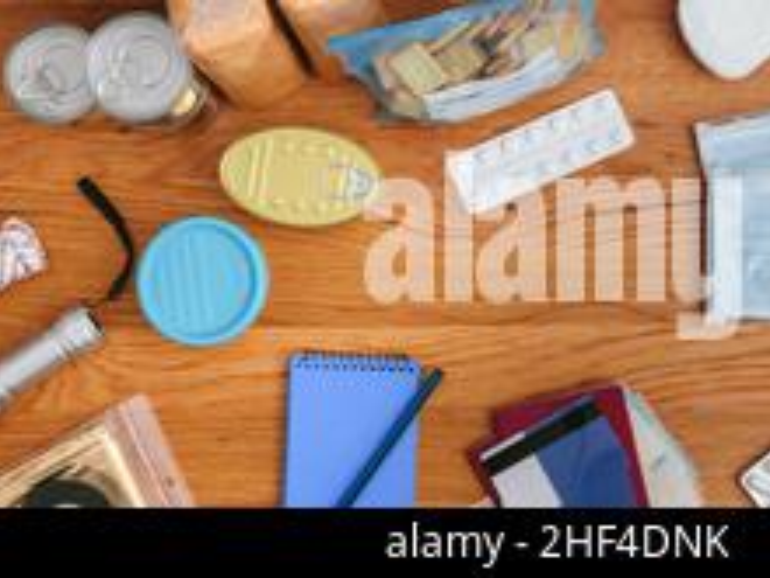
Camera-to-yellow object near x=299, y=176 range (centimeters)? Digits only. 114.9
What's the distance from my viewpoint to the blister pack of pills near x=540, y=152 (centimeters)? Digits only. 116.3
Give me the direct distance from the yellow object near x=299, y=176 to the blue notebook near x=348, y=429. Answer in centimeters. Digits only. 16.9
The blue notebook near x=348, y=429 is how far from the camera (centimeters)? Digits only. 115.3
